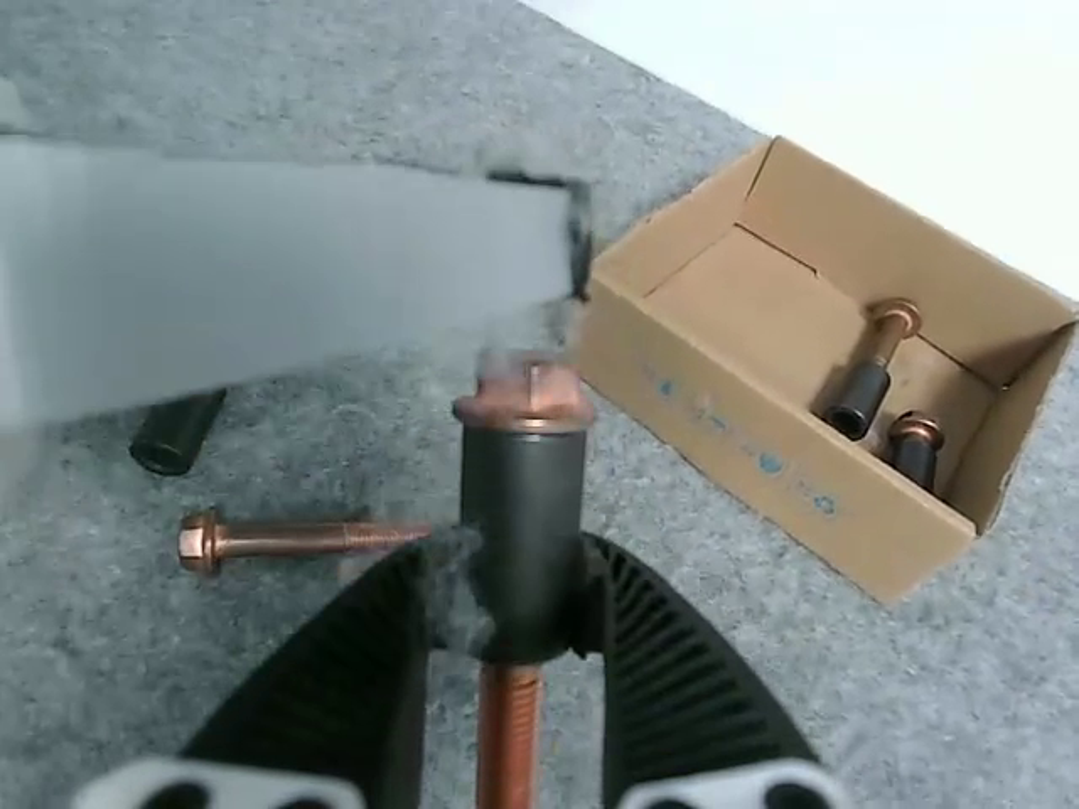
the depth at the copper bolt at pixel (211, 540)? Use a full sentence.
The copper bolt at pixel (211, 540) appears at a camera distance of 224 mm.
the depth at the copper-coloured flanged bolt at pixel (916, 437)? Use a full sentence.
The copper-coloured flanged bolt at pixel (916, 437) appears at a camera distance of 327 mm.
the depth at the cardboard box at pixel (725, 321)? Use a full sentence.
The cardboard box at pixel (725, 321) appears at a camera distance of 369 mm.
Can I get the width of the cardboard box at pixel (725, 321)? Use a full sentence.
The cardboard box at pixel (725, 321) measures 174 mm across.
